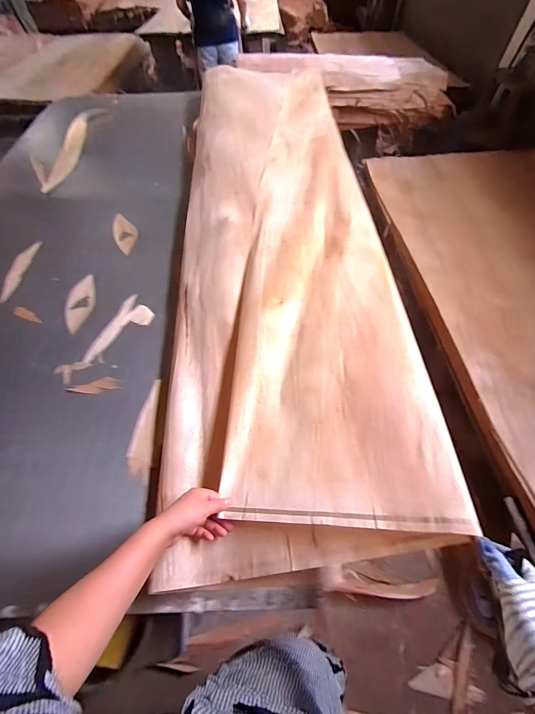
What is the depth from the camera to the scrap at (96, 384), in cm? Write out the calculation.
Edge pixels: (67, 392), (116, 379)
Physical size across the view ≈ 11.9 cm
Size in the image = √((116 − 67)² + (392 − 379)²) = 51 px
Focal length ≈ 340 px
Depth = focal length × physical size ÷ size in the image = 340 × 11.9 ÷ 51 = 79.3 cm
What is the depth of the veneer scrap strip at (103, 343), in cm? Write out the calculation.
Edge pixels: (64, 384), (144, 305)
Physical size across the view ≈ 29.1 cm
Size in the image = √((144 − 64)² + (384 − 305)²) = 112 px
Depth = focal length × physical size ÷ size in the image = 340 × 29.1 ÷ 112 = 88.3 cm
